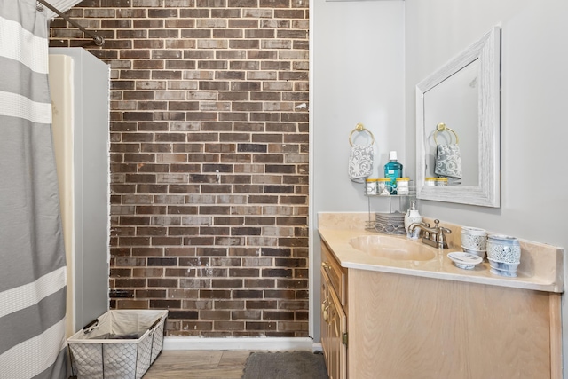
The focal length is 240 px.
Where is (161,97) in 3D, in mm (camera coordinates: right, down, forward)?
(-878, -664, 1730)

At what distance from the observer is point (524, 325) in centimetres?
75

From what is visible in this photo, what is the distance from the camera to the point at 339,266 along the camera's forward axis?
1.06 metres

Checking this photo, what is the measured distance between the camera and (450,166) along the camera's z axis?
1.22 meters

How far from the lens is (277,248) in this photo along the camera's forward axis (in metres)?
1.73

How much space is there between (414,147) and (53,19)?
2687mm

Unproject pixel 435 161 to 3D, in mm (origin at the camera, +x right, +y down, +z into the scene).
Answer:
(838, -157, 1333)

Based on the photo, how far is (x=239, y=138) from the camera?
173 cm

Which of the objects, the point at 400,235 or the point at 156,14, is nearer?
the point at 400,235

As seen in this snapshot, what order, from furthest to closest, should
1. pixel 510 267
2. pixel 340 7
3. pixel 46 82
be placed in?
pixel 340 7, pixel 46 82, pixel 510 267

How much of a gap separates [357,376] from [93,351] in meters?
1.50

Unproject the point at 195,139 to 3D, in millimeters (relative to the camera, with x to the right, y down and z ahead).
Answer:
(-635, -357, 1729)

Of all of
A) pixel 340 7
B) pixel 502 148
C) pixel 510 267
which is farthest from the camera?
pixel 340 7

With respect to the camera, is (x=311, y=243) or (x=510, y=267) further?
(x=311, y=243)

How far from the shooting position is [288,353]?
5.43 ft

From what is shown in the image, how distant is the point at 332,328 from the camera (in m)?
1.19

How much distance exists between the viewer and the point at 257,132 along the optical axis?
5.67ft

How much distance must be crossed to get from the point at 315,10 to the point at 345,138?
926mm

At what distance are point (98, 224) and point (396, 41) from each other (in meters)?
2.41

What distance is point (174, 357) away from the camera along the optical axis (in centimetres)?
165

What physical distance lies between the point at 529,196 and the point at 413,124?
0.87m

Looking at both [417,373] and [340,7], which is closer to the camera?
[417,373]

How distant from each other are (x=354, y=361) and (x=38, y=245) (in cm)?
165
